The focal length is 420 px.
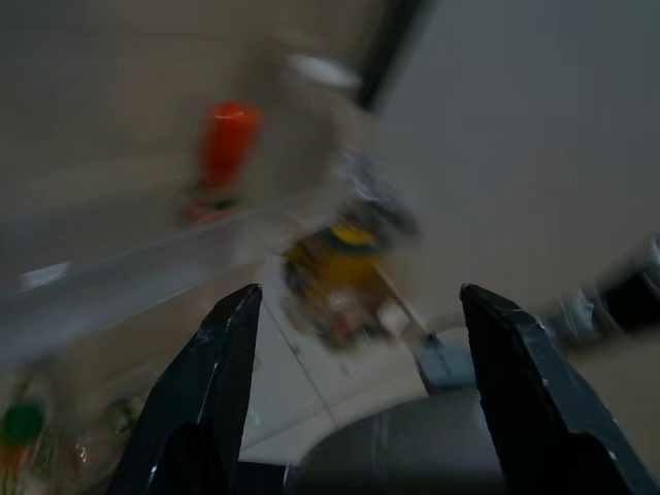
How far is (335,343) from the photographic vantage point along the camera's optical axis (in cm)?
93.7

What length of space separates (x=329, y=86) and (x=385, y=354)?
0.755 meters

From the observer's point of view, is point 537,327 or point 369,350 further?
point 369,350

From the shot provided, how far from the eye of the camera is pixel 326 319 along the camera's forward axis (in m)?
0.943

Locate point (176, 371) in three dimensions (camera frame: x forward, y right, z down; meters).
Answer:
(0.075, -0.029, 0.023)

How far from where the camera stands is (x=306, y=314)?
93.8cm

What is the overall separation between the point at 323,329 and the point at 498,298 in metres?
0.862

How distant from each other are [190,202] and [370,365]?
0.723 metres

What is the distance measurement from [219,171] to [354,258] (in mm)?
640

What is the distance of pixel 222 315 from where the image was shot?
3.58 inches

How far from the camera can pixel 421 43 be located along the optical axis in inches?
34.07

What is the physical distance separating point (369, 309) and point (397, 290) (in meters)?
0.077

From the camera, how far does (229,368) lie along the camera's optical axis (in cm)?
7.9

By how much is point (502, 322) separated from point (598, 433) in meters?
0.028

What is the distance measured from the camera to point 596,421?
0.212ft

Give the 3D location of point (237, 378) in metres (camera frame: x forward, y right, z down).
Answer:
(0.086, -0.020, 0.028)

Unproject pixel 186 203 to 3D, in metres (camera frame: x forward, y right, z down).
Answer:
(0.308, -0.110, -0.030)

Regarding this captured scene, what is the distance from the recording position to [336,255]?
912 millimetres

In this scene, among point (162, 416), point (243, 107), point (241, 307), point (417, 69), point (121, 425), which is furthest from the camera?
point (417, 69)

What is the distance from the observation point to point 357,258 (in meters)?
0.920

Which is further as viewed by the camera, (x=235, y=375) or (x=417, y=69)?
(x=417, y=69)

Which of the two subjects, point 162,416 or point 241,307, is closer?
point 162,416

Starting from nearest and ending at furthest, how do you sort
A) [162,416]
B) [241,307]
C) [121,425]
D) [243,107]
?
1. [162,416]
2. [241,307]
3. [243,107]
4. [121,425]
